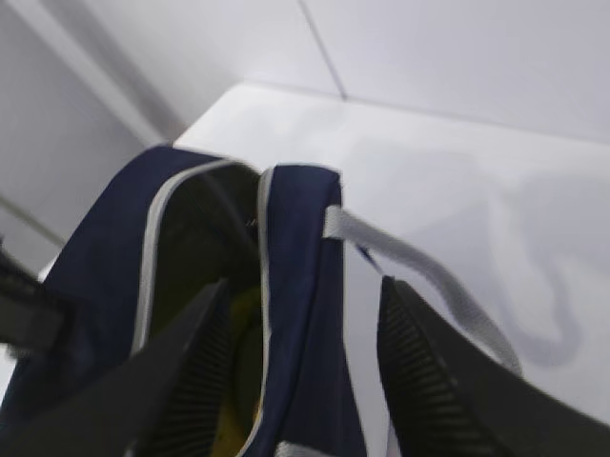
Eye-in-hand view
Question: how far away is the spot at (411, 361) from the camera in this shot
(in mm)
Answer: around 92mm

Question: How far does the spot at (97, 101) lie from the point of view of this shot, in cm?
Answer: around 121.0cm

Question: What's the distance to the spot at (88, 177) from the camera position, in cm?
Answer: around 125.3cm

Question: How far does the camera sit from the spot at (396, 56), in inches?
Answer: around 20.2in

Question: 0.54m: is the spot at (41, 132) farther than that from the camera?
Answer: yes

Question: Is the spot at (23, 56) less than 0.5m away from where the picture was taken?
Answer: no

